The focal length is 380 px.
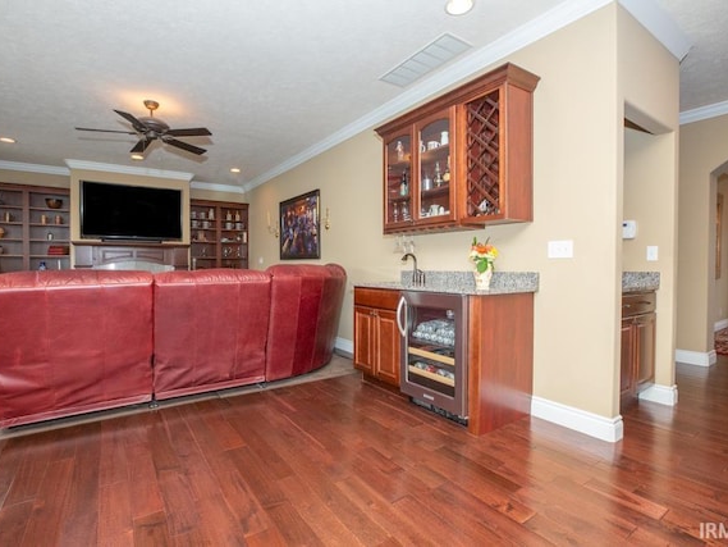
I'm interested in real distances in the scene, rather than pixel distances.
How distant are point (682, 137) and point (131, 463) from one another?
591cm

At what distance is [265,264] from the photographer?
7491 millimetres

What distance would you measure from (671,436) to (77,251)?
791cm

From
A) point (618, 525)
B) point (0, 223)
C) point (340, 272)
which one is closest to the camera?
point (618, 525)

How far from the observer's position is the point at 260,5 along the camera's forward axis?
2539 millimetres

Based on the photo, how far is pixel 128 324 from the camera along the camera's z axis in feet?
8.75

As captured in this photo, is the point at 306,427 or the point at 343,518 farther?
the point at 306,427

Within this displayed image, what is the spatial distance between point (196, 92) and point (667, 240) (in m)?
4.43

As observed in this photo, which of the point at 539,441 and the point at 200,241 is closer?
the point at 539,441

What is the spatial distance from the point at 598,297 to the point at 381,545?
1.97 m

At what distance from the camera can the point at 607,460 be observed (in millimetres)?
2186

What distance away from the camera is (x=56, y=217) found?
6.67 metres

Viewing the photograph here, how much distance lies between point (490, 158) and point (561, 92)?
0.63m

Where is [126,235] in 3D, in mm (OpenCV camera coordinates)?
(-4163, -669, 6539)

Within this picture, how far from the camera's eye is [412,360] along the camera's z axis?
3.01 meters

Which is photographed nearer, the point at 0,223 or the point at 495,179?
the point at 495,179

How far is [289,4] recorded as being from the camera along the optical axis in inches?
99.7

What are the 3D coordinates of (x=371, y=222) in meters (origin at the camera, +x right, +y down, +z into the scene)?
(0.09, -0.60, 4.52)

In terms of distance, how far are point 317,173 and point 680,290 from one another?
469 centimetres

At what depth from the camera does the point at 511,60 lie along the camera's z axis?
3006 mm

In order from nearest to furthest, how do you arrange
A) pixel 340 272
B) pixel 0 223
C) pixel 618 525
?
pixel 618 525 < pixel 340 272 < pixel 0 223

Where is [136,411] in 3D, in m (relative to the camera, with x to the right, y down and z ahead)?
(-1.72, 1.04, 2.82)

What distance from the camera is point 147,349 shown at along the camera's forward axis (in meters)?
2.80
